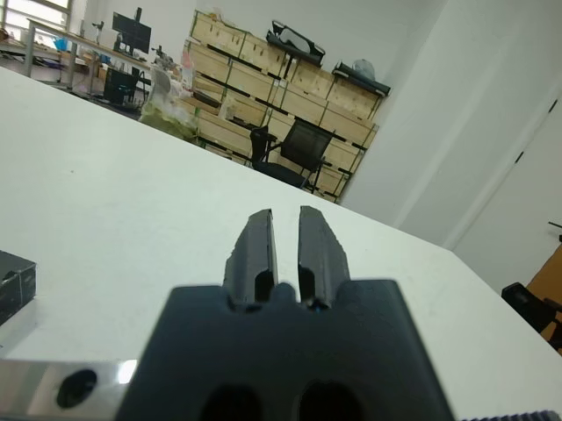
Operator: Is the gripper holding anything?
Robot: No, it's empty
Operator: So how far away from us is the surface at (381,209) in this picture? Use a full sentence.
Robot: Relative to the camera, the surface at (381,209) sits at a depth of 8.5 feet.
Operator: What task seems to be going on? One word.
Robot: Idle
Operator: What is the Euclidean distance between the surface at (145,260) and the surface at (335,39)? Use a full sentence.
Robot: The distance of the surface at (145,260) from the surface at (335,39) is about 10.1 feet.
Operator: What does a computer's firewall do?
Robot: Blocks unwanted network traffic
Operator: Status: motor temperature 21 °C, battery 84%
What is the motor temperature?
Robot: The motor temperature is 21 °C.
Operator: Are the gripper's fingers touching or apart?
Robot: Slightly apart
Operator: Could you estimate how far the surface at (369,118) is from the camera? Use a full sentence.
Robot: The distance between the lens and the surface at (369,118) is 8.6 feet.
